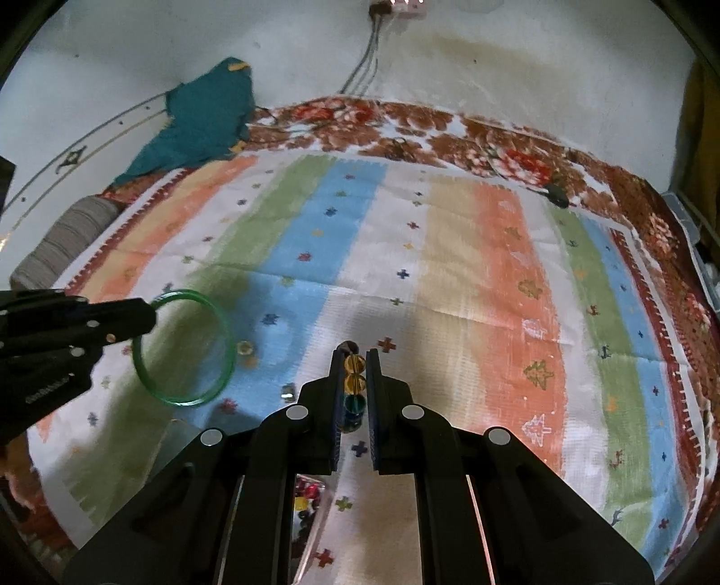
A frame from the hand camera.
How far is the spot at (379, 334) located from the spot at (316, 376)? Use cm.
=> 8.4 cm
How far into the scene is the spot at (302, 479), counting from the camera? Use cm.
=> 20.7 cm
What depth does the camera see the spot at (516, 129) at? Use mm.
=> 666 mm
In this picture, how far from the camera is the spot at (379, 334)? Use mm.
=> 307 mm
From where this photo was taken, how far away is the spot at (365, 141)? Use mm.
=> 675 mm
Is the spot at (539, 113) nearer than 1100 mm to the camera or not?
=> yes
